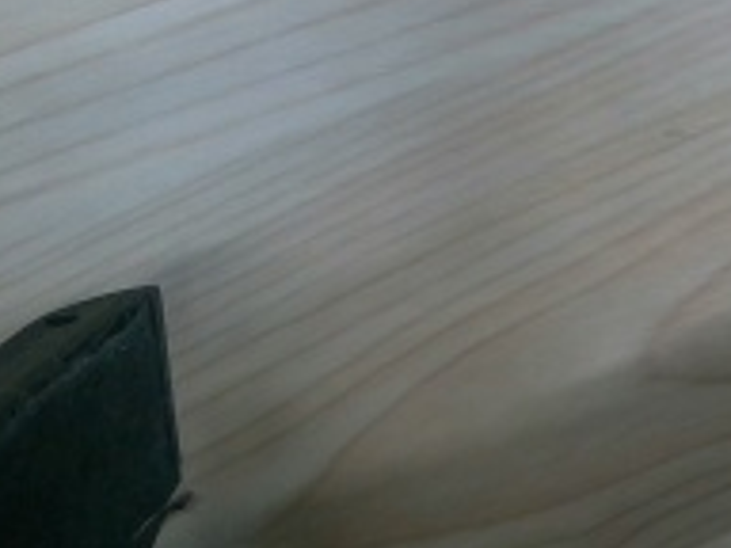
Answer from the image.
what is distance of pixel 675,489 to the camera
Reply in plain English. Somewhere near 109 millimetres.
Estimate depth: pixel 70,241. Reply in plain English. Depth: 121 millimetres.
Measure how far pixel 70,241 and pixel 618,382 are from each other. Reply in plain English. About 78 millimetres, straight-line.
